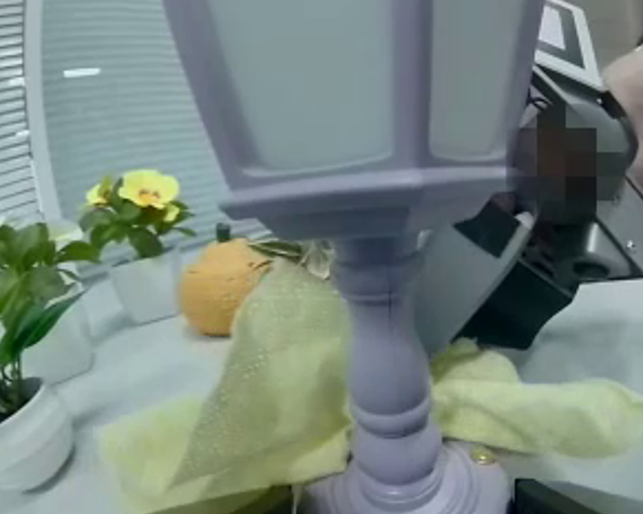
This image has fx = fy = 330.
**Question:** Distance to the spot at 160,62 exceeds distance to the cloth at 281,400 by how much?
[a] 127.4 inches
[b] 58.0 inches
[c] 26.4 inches
**Answer:** c

**Question:** If I'm looking through this camera, how far away is the spot at 387,391?
[a] 1.4 inches
[b] 2.6 inches
**Answer:** b

**Question:** Say which is nearer to the lens: the spot at 458,230 or the spot at 341,497.
[a] the spot at 458,230
[b] the spot at 341,497
**Answer:** b

